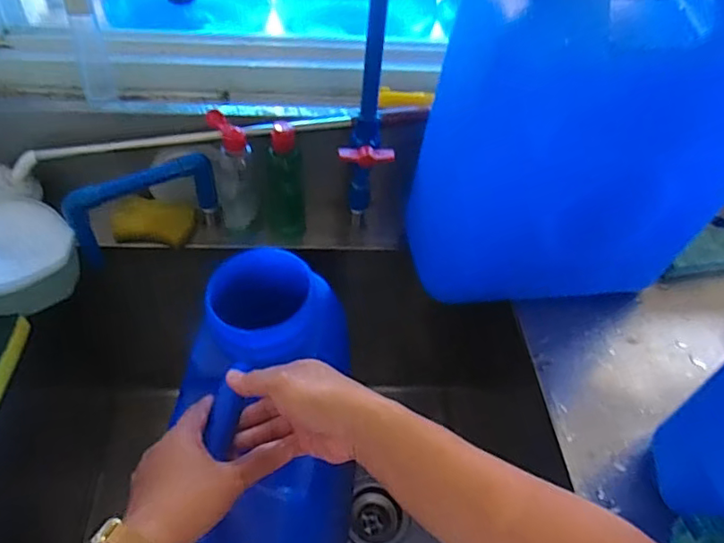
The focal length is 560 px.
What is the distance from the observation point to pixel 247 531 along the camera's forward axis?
1.508 feet

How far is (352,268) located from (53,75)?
64.4cm

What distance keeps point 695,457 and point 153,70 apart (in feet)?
2.441

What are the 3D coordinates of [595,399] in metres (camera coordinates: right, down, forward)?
(0.268, 0.147, 0.658)

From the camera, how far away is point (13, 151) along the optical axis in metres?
0.689

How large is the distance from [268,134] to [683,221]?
1.570 ft

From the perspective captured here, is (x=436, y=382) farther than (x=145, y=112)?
Yes

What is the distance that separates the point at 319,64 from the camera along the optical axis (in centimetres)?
74.6

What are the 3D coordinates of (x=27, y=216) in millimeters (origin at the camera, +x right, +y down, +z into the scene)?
(-400, -65, 648)

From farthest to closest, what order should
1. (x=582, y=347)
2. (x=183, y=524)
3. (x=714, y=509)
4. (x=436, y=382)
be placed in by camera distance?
1. (x=436, y=382)
2. (x=582, y=347)
3. (x=714, y=509)
4. (x=183, y=524)

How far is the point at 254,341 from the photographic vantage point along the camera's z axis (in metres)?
0.556

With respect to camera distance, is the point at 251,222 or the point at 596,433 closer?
the point at 596,433

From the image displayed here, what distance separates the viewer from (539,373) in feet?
2.212

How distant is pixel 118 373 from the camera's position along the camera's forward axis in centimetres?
92.4

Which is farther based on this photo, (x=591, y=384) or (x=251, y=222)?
(x=251, y=222)

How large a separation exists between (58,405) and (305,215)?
1.613 feet

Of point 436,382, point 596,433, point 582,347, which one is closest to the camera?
point 596,433

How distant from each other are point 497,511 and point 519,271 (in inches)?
13.20

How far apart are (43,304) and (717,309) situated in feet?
2.907

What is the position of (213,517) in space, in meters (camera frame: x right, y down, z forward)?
(-0.107, 0.176, 0.397)

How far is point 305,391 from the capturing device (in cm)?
41.1

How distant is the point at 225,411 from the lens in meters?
0.497

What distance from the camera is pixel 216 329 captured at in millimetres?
564
